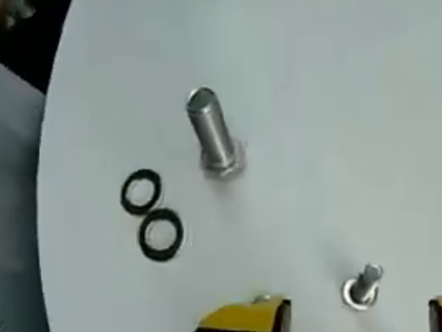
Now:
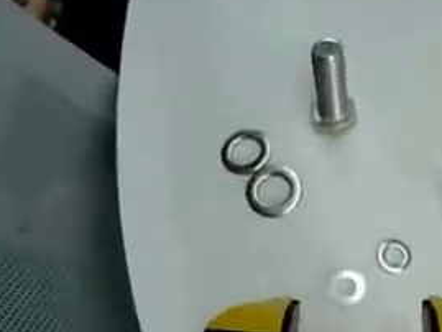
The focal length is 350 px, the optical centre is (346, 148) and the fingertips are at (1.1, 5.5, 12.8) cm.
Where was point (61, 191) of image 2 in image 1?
out of view
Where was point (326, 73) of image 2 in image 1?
[203, 123]
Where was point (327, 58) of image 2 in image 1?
[201, 110]
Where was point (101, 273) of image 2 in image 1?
[20, 294]
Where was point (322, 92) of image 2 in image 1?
[205, 140]
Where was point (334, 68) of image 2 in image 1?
[210, 118]
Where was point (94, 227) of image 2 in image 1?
[17, 248]
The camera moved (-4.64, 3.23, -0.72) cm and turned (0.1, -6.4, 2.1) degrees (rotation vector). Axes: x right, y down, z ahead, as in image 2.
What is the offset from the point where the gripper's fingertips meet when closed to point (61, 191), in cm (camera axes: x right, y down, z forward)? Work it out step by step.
Match in image 1: out of view, so can't triangulate
Depth by eye ≈ 20.9 cm
Right of the camera ≈ -22.9 cm
Down from the camera ≈ 3.4 cm
From the fingertips = (right, down, depth) - fingertips = (-22.9, 3.4, 20.9) - (1.1, 5.5, 12.8) = (-24.0, -2.1, 8.1) cm
Between the fingers? no
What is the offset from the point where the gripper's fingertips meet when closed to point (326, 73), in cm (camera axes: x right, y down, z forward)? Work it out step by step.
Match in image 1: (203, 123)
Lens distortion: too large to triangulate
Depth by eye ≈ 19.4 cm
Right of the camera ≈ -1.2 cm
Down from the camera ≈ -4.3 cm
From the fingertips = (right, down, depth) - fingertips = (-1.2, -4.3, 19.4) - (1.1, 5.5, 12.8) = (-2.3, -9.8, 6.6) cm
Between the fingers? no
